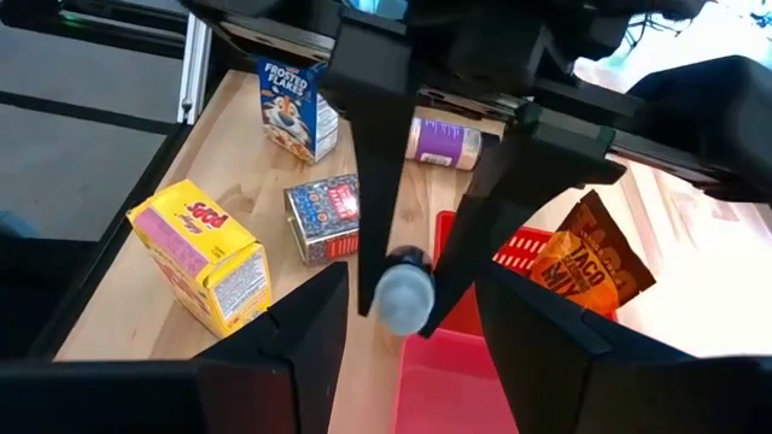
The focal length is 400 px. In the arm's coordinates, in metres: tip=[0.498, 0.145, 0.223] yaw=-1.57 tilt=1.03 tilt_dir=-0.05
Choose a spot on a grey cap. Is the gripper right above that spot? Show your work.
Grey cap: at (404, 293)
Spot straight below the gripper: (420, 289)
Offset right in the picture ≈ -0.005 m
Offset up in the picture ≈ -0.002 m
Picture right, in the arm's axes = (cos(yaw), sin(yaw)) = (cos(-1.57), sin(-1.57)) = (0.001, -1.000)
Picture up, in the arm's axes = (-sin(yaw), cos(yaw)) = (1.000, 0.001)
Move = offset right · picture right + offset up · picture up = -0.005 · (0.001, -1.000) + (-0.002) · (1.000, 0.001) = (-0.002, 0.005) m
Target = tip + move = (0.498, 0.145) + (-0.002, 0.005) = (0.496, 0.150) m
Distance to move = √((-0.002)² + 0.005²) = 0.005 m
Lined up (within 0.02 m)? 0.005 < 0.02, so yes
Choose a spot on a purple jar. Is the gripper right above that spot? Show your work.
Purple jar: at (440, 139)
Spot straight below the gripper: (420, 289)
Offset right in the picture ≈ 0.064 m
Offset up in the picture ≈ 0.277 m
Picture right, in the arm's axes = (cos(yaw), sin(yaw)) = (cos(-1.57), sin(-1.57)) = (0.001, -1.000)
Picture up, in the arm's axes = (-sin(yaw), cos(yaw)) = (1.000, 0.001)
Move = offset right · picture right + offset up · picture up = 0.064 · (0.001, -1.000) + 0.277 · (1.000, 0.001) = (0.277, -0.064) m
Target = tip + move = (0.498, 0.145) + (0.277, -0.064) = (0.775, 0.081) m
Distance to move = √(0.277² + (-0.064)²) = 0.284 m
Lined up (within 0.02 m)? 0.284 ≥ 0.02, so no
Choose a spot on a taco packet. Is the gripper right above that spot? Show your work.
Taco packet: at (591, 271)
Spot straight below the gripper: (420, 289)
Offset right in the picture ≈ 0.164 m
Offset up in the picture ≈ 0.102 m
Picture right, in the arm's axes = (cos(yaw), sin(yaw)) = (cos(-1.57), sin(-1.57)) = (0.001, -1.000)
Picture up, in the arm's axes = (-sin(yaw), cos(yaw)) = (1.000, 0.001)
Move = offset right · picture right + offset up · picture up = 0.164 · (0.001, -1.000) + 0.102 · (1.000, 0.001) = (0.102, -0.164) m
Target = tip + move = (0.498, 0.145) + (0.102, -0.164) = (0.600, -0.019) m
Distance to move = √(0.102² + (-0.164)²) = 0.193 m
Lined up (within 0.02 m)? 0.193 ≥ 0.02, so no
